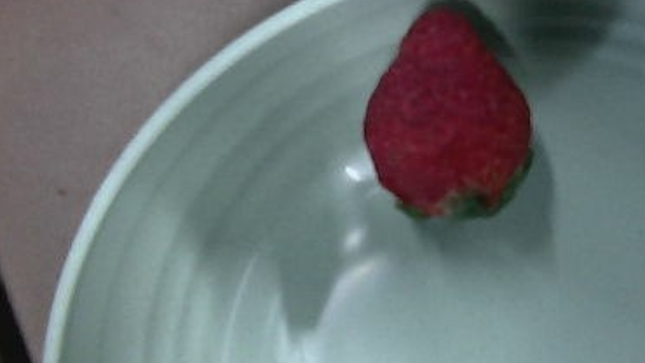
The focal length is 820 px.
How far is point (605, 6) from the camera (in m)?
0.151
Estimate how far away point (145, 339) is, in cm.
16.9
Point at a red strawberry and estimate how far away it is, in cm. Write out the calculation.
Location: (447, 123)
Edges: (395, 60), (501, 205)
Size in pixels = sqrt((501 - 395)^2 + (205 - 60)^2) = 180 px
True size ≈ 3.2 cm
Distance from the camera = focal length * true size / size in pixels = 820 * 3.2 / 180 = 14.6 cm
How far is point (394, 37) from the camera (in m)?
0.155
